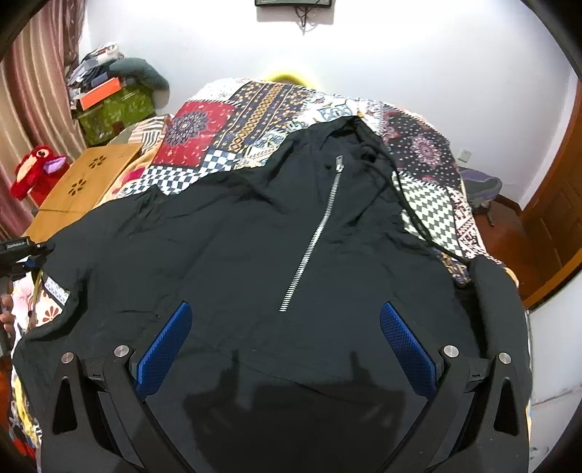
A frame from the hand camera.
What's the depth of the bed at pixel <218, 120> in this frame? 16.7 inches.
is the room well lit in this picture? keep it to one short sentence yes, the room is bright and most things are easy to make out.
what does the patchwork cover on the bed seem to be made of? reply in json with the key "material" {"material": "fabric"}
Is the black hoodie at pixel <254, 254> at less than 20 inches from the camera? Yes.
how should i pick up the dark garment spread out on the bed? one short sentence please grip the fabric firmly at a shoulder or the neck area and lift slowly so the long sleeves don't snag.
